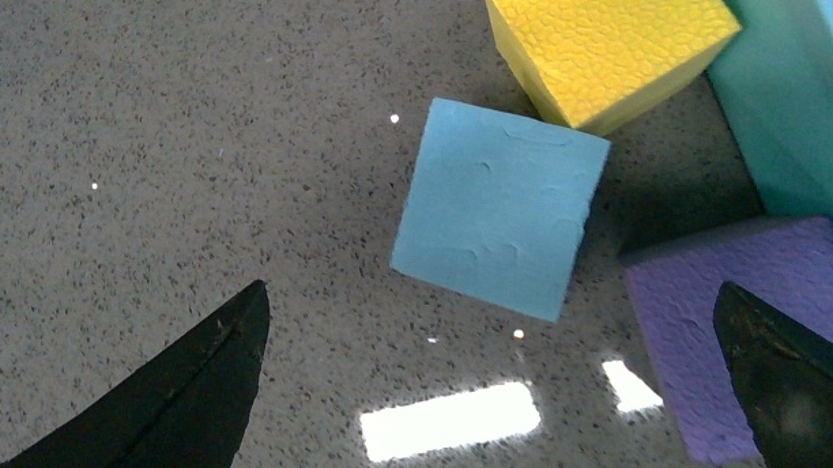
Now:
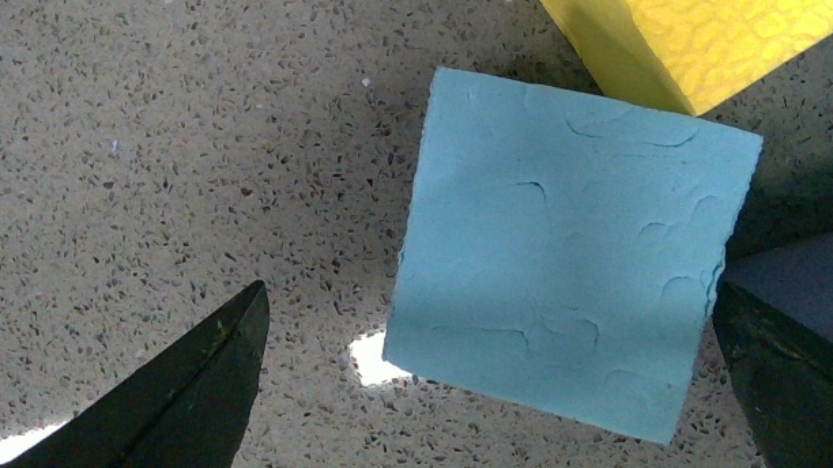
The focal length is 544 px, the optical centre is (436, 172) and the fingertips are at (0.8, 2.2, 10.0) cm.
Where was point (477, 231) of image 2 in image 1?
[451, 190]
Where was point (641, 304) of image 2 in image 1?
[541, 234]
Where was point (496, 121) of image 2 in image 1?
[464, 128]
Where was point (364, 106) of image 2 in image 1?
[391, 134]
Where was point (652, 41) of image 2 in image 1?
[550, 87]
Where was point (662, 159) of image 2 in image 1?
[555, 152]
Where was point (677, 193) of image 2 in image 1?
[562, 171]
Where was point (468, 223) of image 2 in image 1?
[446, 185]
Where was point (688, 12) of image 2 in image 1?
[568, 72]
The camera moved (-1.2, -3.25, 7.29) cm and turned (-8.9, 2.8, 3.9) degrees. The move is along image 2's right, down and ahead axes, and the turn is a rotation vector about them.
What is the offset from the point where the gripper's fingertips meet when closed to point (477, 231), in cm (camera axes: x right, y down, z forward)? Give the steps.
Same point in image 1: (451, 190)
Lens distortion: small
Without the rotation = (451, 190) rotated by (8.9, -2.8, -3.9) degrees = (423, 105)
Disparity in y = 105 - 231 = -126 px
Pixels from centre = 105 - 172 = -67 px
Depth = (focal length · move down - pixels from centre · move ahead) / disparity = (544 · (-3.25) - (-67) · 7.29) / (-126) = (-1768 - (-488.43)) / (-126) = -1279.57 / (-126) = 10.2 cm
Right of the camera = (x - centre x) · depth / focal length = (477 - 436) · 10.2 / 544 = 0.8 cm
Down from the camera = (y - centre y) · depth / focal length = (231 - 172) · 10.2 / 544 = 1.1 cm
From the fingertips = (right, down, depth) - fingertips = (0.8, 1.1, 10.2) - (0.8, 2.2, 10.0) = (0.0, -1.1, 0.2) cm
Would the fingertips close on that exact spot? maybe
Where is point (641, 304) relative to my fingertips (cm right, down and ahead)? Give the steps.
Same point in image 1: (541, 234)
Lens distortion: small
Without the rotation = (541, 234) rotated by (8.9, -2.8, -3.9) degrees = (514, 143)
Disparity in y = 143 - 304 = -161 px
Pixels from centre = 143 - 172 = -29 px
Depth = (focal length · move down - pixels from centre · move ahead) / disparity = (544 · (-3.25) - (-29) · 7.29) / (-161) = (-1768 - (-211.41)) / (-161) = -1556.59 / (-161) = 9.7 cm
Right of the camera = (x - centre x) · depth / focal length = (641 - 436) · 9.7 / 544 = 3.7 cm
Down from the camera = (y - centre y) · depth / focal length = (304 - 172) · 9.7 / 544 = 2.4 cm
From the fingertips = (right, down, depth) - fingertips = (3.7, 2.4, 9.7) - (0.8, 2.2, 10.0) = (2.9, 0.2, -0.3) cm
Would the fingertips close on that exact spot? maybe
